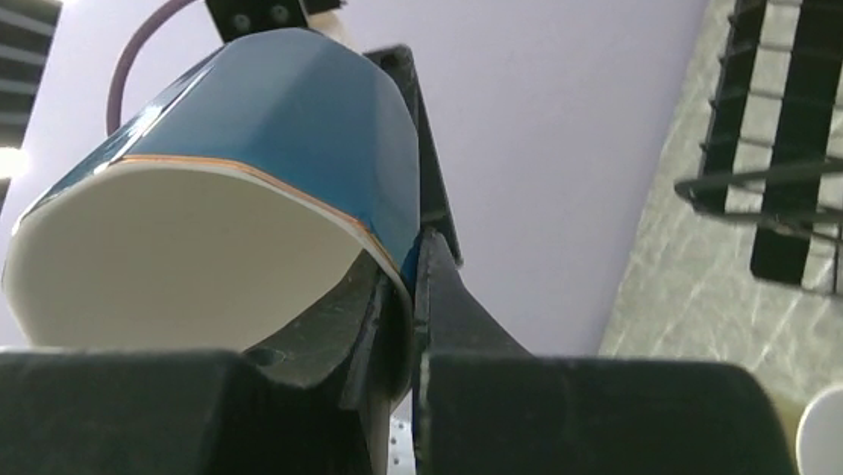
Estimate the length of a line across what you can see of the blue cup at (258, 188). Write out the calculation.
True size ~ 10.1 cm
Endpoints: (4, 271), (415, 137)
Size in pixels = sqrt((415 - 4)**2 + (271 - 137)**2) = 432 px
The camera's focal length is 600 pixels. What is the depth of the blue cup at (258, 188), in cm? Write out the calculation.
Depth = focal length * true size / size in pixels = 600 * 10.1 / 432 = 14.0 cm
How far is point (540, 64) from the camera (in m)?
0.862
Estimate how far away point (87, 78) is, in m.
0.806
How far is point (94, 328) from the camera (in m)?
0.135
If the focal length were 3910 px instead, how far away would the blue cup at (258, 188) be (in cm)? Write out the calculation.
Depth = focal length * true size / size in pixels = 3910 * 10.1 / 432 = 91.4 cm
